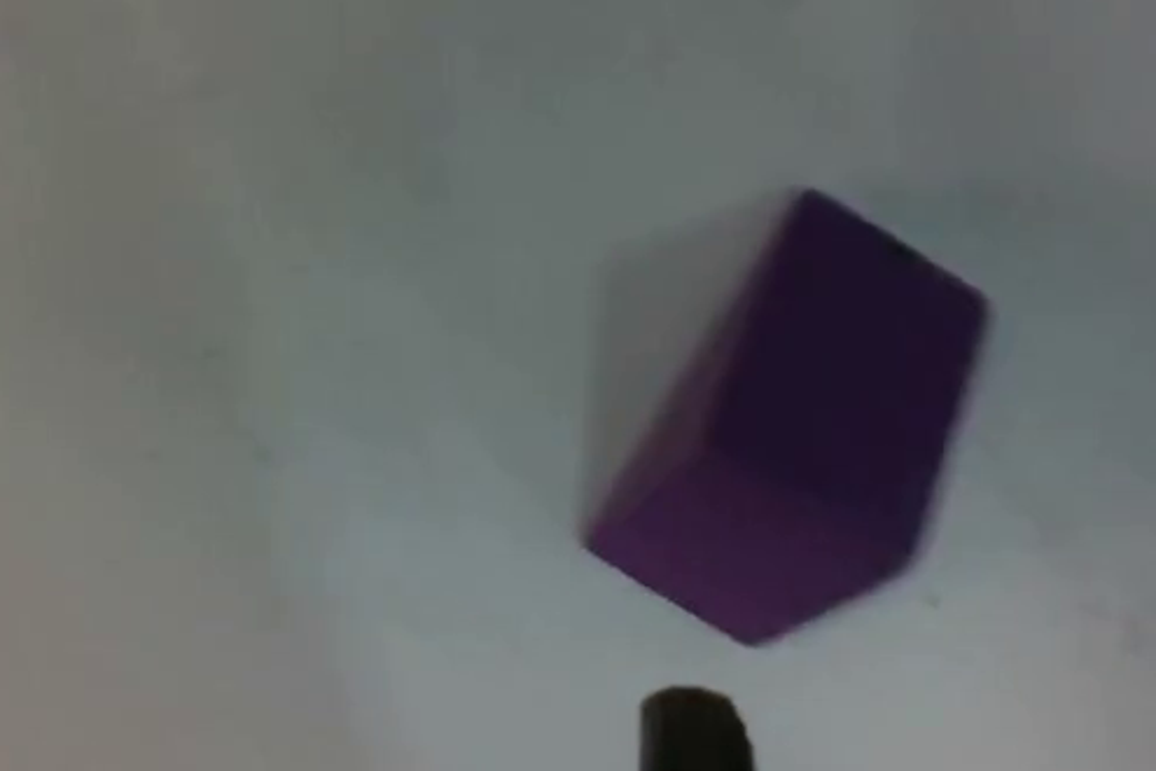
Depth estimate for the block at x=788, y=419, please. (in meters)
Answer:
0.168 m
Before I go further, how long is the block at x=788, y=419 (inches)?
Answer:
2.2 in
